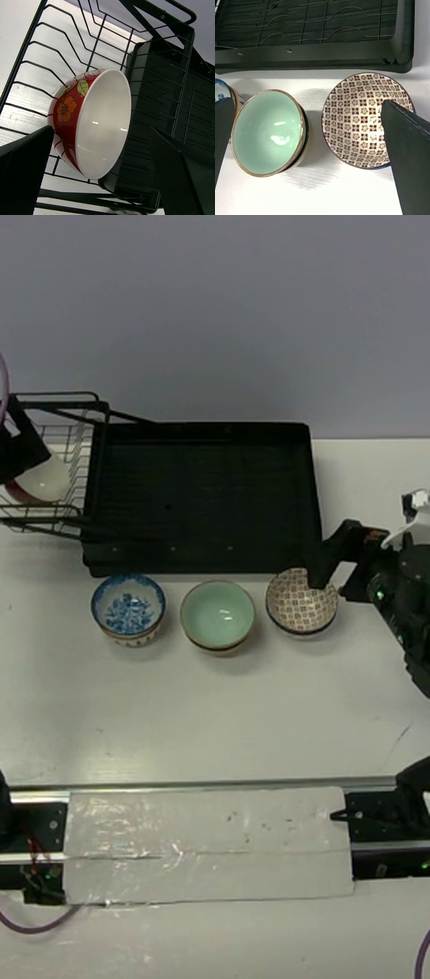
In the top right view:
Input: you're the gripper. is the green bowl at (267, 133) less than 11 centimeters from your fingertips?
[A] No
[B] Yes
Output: [A]
